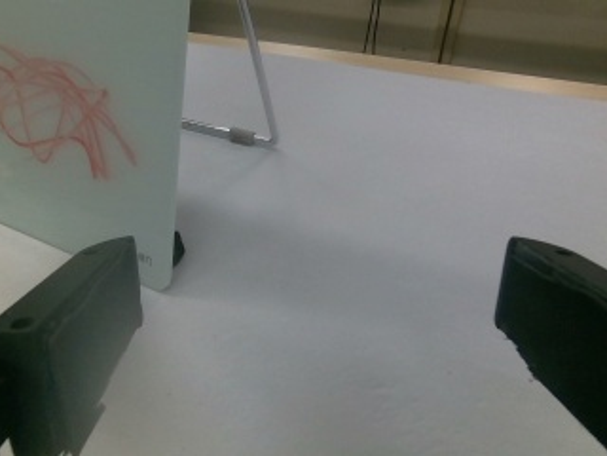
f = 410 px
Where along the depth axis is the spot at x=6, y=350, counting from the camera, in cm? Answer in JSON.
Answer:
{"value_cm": 5.8}
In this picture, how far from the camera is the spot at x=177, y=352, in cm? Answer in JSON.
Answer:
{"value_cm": 16.2}
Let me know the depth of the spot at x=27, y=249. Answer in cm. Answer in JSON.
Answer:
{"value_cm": 20.6}
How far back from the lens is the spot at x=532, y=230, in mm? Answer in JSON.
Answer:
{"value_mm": 234}
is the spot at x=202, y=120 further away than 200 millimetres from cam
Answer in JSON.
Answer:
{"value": true}
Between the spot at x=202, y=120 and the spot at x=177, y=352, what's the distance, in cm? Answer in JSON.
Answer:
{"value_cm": 21.6}
